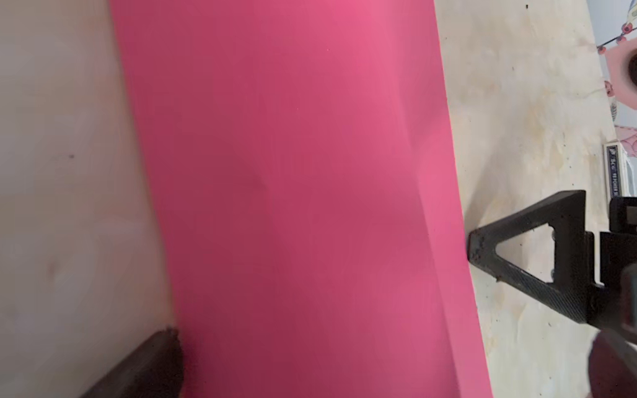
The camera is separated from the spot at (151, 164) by 11.0 cm.
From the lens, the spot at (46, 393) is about 9.7 cm away.
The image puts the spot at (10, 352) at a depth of 9.3 cm.
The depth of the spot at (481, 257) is 20.7 cm.
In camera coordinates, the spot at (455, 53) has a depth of 22.0 cm.
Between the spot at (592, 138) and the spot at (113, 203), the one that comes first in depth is the spot at (113, 203).
